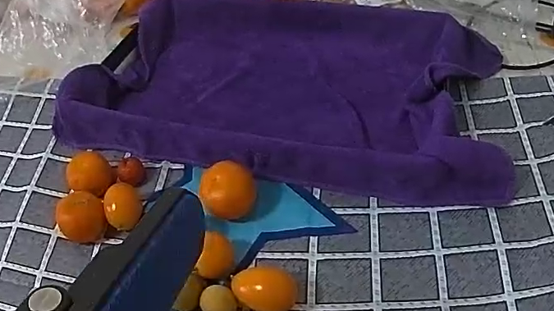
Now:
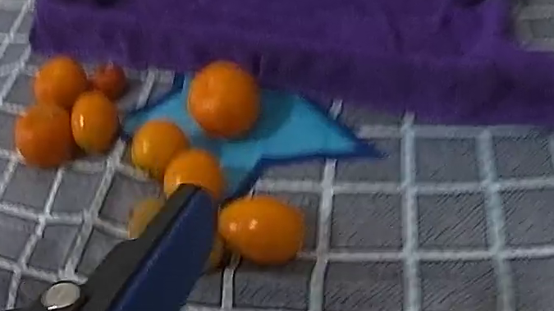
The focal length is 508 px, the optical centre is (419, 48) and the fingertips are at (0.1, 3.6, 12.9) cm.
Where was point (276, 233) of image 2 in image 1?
[276, 291]
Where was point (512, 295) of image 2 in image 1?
out of view
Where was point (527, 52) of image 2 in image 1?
[469, 142]
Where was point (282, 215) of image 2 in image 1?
[279, 278]
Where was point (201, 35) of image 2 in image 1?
[203, 135]
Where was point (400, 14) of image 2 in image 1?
[367, 109]
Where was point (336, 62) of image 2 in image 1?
[314, 160]
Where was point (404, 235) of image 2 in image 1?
[372, 291]
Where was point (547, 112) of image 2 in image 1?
[482, 194]
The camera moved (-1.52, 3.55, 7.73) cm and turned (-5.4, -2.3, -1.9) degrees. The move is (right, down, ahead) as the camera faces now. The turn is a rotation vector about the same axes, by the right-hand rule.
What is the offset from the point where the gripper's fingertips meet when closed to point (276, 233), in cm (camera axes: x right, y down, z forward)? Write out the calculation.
In image 1: (276, 291)
Lens distortion: too large to triangulate
Depth by eye ≈ 20.7 cm
Right of the camera ≈ -6.3 cm
Down from the camera ≈ 8.1 cm
From the fingertips = (right, down, depth) − fingertips = (-6.3, 8.1, 20.7) − (0.1, 3.6, 12.9) = (-6.4, 4.5, 7.8) cm
Is that point where the fingertips would close? no
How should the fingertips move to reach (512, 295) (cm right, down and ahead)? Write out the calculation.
In image 1: out of view, so can't triangulate
Depth by eye ≈ 20.9 cm
Right of the camera ≈ 4.3 cm
Down from the camera ≈ 11.3 cm
From the fingertips = (right, down, depth) − fingertips = (4.3, 11.3, 20.9) − (0.1, 3.6, 12.9) = (4.2, 7.7, 8.0) cm
Is that point where the fingertips would close? no
